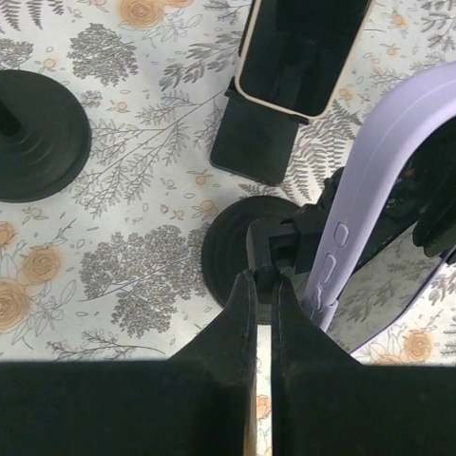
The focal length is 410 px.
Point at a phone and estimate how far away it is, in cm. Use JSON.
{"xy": [300, 37], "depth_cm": 28.4}
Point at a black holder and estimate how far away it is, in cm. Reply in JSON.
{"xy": [12, 137], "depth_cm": 31.9}
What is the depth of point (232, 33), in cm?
39.9
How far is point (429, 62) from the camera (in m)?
0.441
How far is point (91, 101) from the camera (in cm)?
35.8
